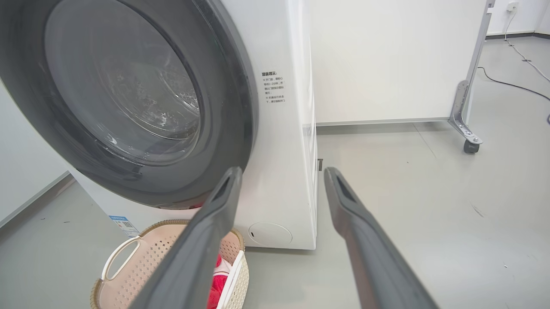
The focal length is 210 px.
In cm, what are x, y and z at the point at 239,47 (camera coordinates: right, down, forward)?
(-4.4, -15.3, 26.0)

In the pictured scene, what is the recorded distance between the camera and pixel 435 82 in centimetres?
75.6

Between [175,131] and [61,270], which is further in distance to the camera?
[61,270]

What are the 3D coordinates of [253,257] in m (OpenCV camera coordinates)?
(-0.055, 0.225, 0.549)

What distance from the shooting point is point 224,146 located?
1.078 ft

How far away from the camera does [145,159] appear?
433 mm

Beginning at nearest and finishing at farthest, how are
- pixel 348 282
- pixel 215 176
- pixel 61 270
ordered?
1. pixel 215 176
2. pixel 348 282
3. pixel 61 270

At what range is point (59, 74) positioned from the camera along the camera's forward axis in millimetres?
353

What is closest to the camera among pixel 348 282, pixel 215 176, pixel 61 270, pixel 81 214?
pixel 215 176

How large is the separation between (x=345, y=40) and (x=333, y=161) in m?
0.433

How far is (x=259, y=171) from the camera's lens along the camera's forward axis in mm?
394

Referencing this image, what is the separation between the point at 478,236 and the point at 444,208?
10.2cm

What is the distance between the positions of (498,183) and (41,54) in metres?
1.101

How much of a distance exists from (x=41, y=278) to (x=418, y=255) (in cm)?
105.1

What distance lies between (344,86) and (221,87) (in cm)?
68.7

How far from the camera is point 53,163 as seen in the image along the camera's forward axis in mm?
916

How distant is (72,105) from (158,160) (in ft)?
0.606

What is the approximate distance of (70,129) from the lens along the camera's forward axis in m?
0.400

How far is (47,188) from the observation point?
91.2cm

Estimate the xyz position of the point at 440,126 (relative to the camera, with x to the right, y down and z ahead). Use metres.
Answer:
(0.716, -0.195, 0.896)

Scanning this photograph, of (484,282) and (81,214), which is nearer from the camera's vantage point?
(484,282)

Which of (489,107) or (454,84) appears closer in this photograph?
(454,84)

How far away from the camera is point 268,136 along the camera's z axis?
348 mm
